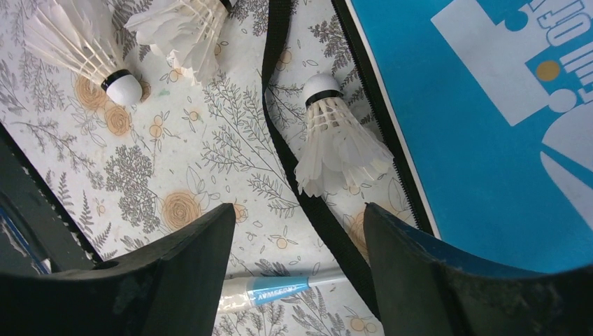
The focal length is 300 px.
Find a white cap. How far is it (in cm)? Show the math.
Location: (124, 90)
Edges: (114, 101), (137, 81)
Span in the image = sqrt((137 - 114)^2 + (101 - 81)^2) = 30 px
Real span: about 2.6 cm
Distance from the camera = focal length * real span / span in the image = 300 * 2.6 / 30 = 26.0 cm
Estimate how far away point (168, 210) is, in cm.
27.8
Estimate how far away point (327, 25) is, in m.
0.224
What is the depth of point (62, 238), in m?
0.314
